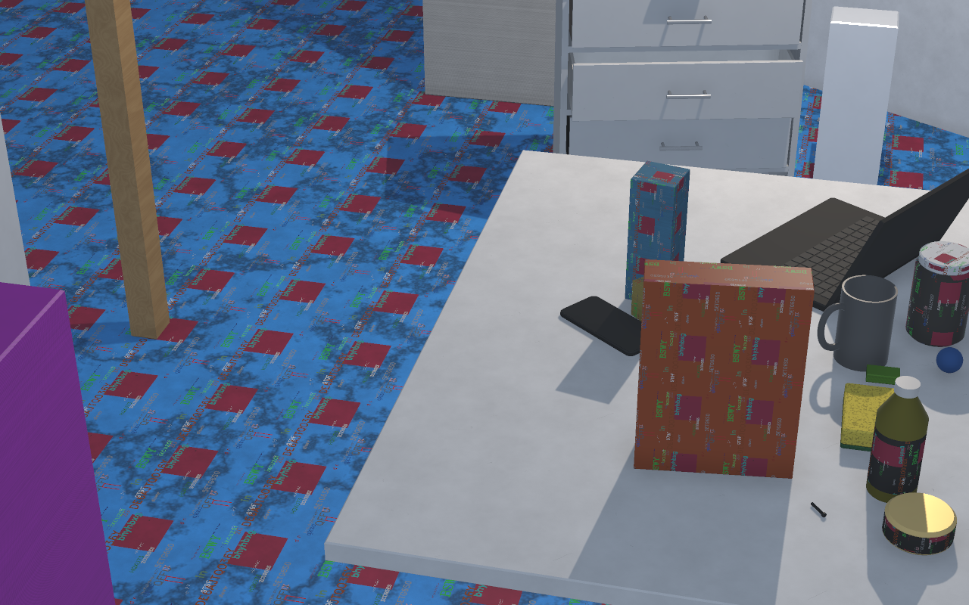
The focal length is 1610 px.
**For this image, determine the depth of the laptop seen at (x=847, y=231). I need it in metres. Tell me briefly.**
Roughly 2.59 m from the viewpoint.

**Does the spot at (x=245, y=219) lie beyond 2.3 m of the camera? True or false?**
True

**Distance from camera to the spot at (x=487, y=1) minus distance to the spot at (x=889, y=318): what is it (metres)? Tell me briefly.**
The spot at (x=487, y=1) is farther by 2.53 m.

**Guess how far the box seen at (x=655, y=218) is from the lens. I need it in metres. Tell me briefly.**
Somewhere near 2.35 m.

**please estimate depth for the phone seen at (x=606, y=324)
I need it in metres. Tell me briefly.**
About 2.36 m.

**depth from camera for the spot at (x=851, y=367)
I need it in metres. Tell me briefly.**
About 2.27 m.

